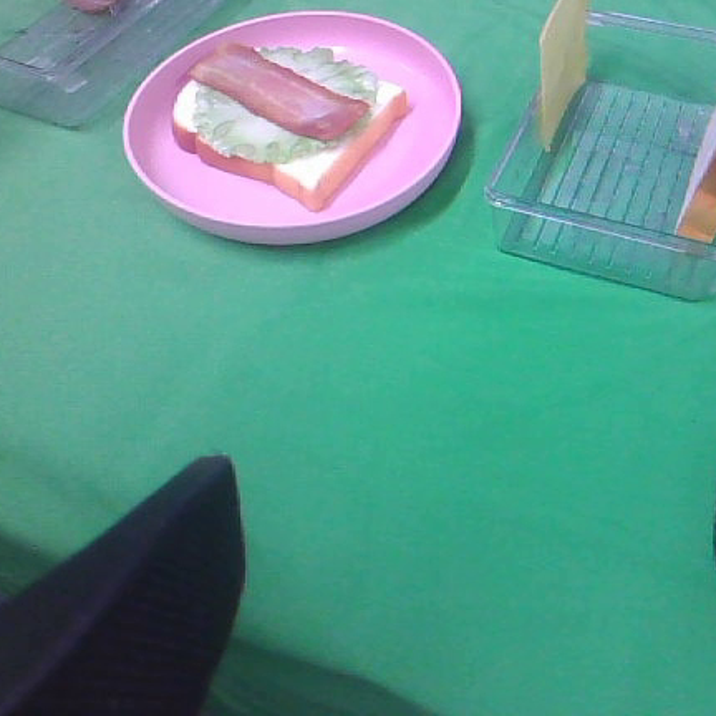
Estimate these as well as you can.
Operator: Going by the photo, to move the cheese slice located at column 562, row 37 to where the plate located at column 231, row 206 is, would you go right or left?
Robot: Left.
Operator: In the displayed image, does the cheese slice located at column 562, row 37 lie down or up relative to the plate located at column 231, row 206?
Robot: Up.
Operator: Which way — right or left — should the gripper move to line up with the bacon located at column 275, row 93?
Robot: Left.
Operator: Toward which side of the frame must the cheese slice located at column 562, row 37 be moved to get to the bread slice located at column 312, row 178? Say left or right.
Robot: Left.
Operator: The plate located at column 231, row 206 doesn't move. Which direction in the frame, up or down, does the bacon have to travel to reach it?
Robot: Down.
